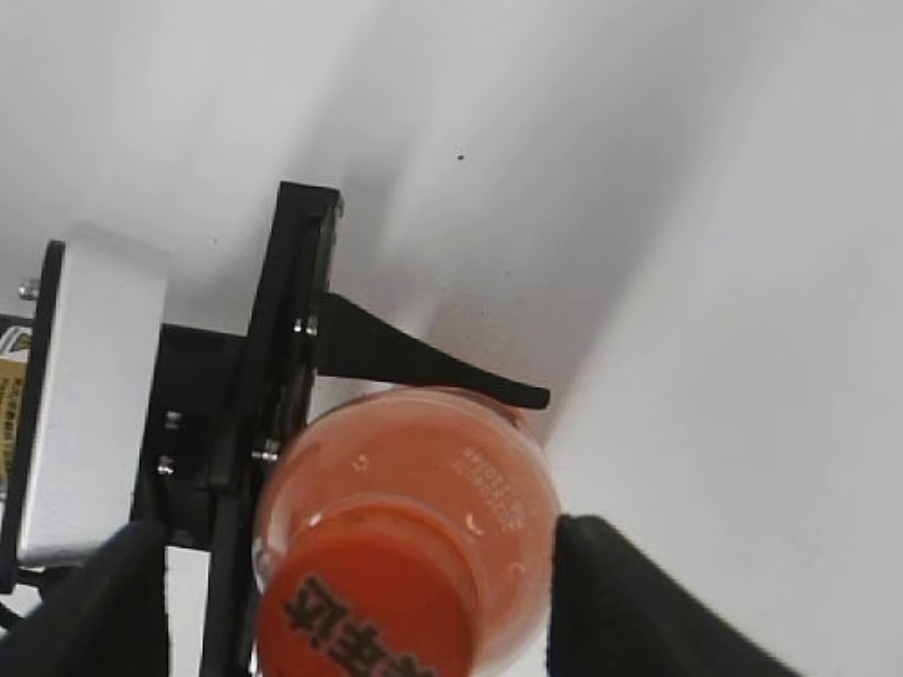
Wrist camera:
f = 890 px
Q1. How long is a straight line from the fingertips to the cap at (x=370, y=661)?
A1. 11 mm.

